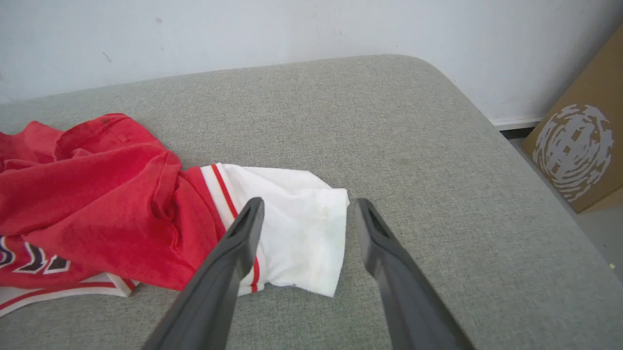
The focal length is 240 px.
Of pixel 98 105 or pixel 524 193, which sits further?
pixel 98 105

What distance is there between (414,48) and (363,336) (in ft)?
1.741

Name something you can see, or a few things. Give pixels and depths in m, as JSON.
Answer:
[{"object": "brown cardboard box", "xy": [579, 146], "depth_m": 0.535}]

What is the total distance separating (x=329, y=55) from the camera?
0.482 meters

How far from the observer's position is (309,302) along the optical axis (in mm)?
151

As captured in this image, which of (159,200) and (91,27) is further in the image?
(91,27)

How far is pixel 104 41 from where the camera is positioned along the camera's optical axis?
41.2 centimetres

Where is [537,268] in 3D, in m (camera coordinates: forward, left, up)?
(0.164, -0.162, -0.067)

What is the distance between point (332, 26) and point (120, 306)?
490 mm

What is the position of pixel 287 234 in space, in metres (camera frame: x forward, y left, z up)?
(0.163, 0.015, -0.041)

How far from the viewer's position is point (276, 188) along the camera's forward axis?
0.569ft

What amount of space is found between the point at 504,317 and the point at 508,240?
5.9cm

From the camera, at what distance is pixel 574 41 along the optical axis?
504mm

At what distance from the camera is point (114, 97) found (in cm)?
31.6

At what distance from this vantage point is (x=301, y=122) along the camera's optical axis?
257 millimetres

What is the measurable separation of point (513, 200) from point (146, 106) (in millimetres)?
400

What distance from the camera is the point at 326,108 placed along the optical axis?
0.901 ft

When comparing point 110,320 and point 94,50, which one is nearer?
point 110,320
